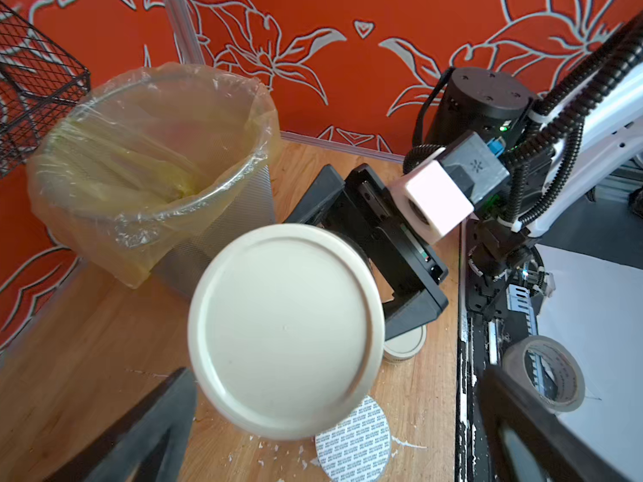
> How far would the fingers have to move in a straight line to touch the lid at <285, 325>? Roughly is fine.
3 cm
